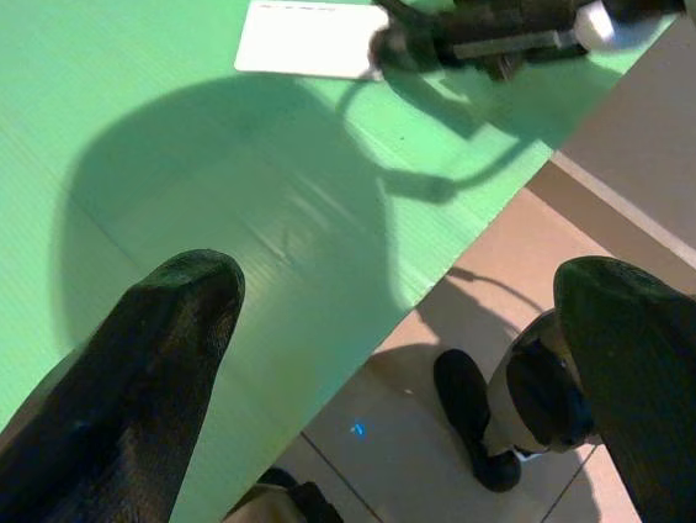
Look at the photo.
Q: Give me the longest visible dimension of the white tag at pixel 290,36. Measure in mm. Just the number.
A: 75
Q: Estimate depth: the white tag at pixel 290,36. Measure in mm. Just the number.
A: 290
